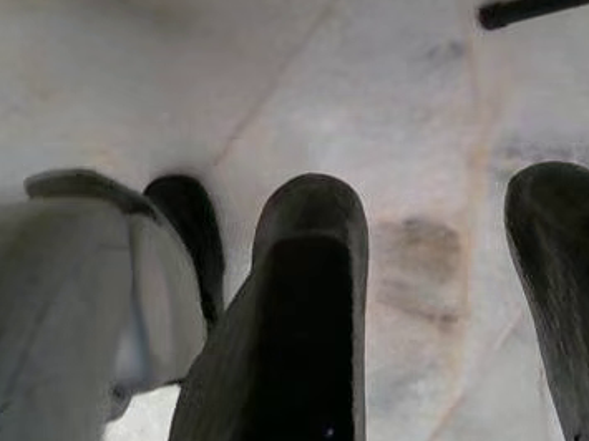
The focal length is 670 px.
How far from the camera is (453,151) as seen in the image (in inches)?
24.87

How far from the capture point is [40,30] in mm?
617

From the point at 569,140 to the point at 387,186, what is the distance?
0.187 meters

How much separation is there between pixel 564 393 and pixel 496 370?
62.1 cm

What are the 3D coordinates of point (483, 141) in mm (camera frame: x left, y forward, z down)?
(-183, 630, -76)

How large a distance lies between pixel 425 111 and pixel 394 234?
0.399 feet

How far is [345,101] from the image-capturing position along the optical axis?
2.048 ft

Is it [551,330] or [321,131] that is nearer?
[551,330]

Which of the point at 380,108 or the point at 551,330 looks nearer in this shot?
the point at 551,330

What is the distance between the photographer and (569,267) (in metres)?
0.074

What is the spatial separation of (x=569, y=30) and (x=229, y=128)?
34.1cm

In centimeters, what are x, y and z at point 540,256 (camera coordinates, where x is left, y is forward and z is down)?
(-3.2, 8.6, 0.5)

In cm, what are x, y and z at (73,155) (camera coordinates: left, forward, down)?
(20.0, 63.2, -6.1)

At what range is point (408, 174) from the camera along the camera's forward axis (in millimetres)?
635

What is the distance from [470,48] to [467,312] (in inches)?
10.11

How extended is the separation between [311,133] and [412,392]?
10.71 inches

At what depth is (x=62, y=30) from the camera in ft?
2.025

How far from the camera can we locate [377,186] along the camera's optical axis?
0.636 metres

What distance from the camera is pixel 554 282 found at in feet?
0.262

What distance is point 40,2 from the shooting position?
614mm
